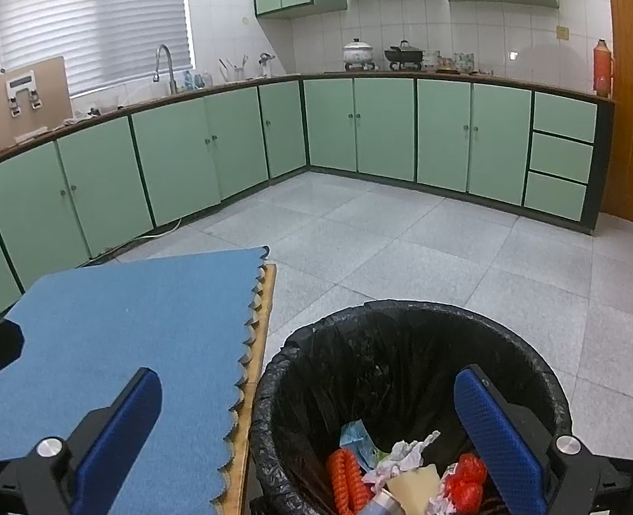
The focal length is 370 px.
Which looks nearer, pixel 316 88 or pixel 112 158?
pixel 112 158

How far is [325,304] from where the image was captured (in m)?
1.381

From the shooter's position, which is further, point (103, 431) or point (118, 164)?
point (118, 164)

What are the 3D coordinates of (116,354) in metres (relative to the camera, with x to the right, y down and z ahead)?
(-0.283, 0.137, 0.452)

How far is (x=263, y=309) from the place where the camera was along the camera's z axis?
546mm

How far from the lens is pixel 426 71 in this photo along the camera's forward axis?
205.6 cm

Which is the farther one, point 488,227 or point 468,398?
point 488,227

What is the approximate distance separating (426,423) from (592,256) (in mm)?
1606

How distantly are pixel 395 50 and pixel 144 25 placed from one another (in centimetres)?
174.1

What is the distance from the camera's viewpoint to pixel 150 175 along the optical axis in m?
1.873

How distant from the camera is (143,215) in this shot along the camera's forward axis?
190.6cm

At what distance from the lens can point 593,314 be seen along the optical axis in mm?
1141

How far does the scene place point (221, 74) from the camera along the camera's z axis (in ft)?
8.404

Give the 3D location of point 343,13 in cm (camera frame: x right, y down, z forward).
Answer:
(24.0, -205.4, 258.1)

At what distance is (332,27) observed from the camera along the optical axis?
2.707m

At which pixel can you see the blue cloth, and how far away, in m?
[117,335], 0.488 m

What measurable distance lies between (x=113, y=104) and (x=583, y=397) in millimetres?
2414

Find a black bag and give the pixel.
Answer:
(411, 335)

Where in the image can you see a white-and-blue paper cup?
(376, 511)

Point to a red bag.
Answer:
(465,481)

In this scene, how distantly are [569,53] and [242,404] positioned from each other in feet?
8.596
